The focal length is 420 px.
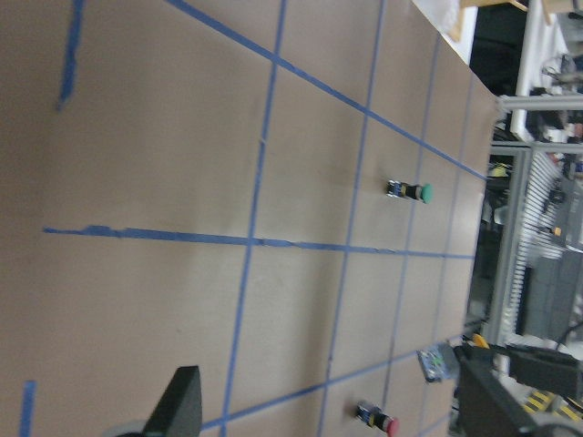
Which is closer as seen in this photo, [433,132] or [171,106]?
[171,106]

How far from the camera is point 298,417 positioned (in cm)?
57.0

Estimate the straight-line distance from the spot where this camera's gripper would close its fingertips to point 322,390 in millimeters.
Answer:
468

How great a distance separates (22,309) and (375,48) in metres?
0.518

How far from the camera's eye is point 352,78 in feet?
1.856

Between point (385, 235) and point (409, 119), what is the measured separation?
181 mm

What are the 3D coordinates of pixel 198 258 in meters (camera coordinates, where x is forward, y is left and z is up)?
(0.456, 0.103, -0.041)

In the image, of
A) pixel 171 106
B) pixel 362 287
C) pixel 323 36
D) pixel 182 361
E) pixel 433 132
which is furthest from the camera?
pixel 433 132

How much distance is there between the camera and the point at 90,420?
1.333 feet

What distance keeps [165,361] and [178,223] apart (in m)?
0.147

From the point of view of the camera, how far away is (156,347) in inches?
17.27

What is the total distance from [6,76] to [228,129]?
0.664ft

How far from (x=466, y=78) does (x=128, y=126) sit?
591mm

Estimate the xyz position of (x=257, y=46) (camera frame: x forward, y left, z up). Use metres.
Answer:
(0.473, 0.041, 0.194)

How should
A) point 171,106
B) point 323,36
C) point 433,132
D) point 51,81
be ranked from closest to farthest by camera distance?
point 51,81 → point 171,106 → point 323,36 → point 433,132

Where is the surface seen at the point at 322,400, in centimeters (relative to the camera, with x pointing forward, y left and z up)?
(59.5, -4.1, -25.3)

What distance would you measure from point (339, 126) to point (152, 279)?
30.6cm

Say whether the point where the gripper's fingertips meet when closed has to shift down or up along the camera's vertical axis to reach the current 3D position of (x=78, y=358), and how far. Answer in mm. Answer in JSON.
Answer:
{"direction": "down", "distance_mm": 72}

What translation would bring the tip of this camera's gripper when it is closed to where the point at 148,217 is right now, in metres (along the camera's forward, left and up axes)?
(0.260, 0.156, 0.061)

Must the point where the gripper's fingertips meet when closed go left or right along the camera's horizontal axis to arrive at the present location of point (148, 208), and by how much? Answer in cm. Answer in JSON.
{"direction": "left", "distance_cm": 15.6}

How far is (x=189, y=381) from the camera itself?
0.133m

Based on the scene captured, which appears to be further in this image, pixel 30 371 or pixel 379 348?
pixel 379 348

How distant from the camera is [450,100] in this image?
711mm

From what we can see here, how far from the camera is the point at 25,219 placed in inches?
14.03

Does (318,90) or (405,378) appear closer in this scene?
(318,90)

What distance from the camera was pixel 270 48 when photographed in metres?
0.483

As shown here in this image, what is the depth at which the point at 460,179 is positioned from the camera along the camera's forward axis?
0.759 meters
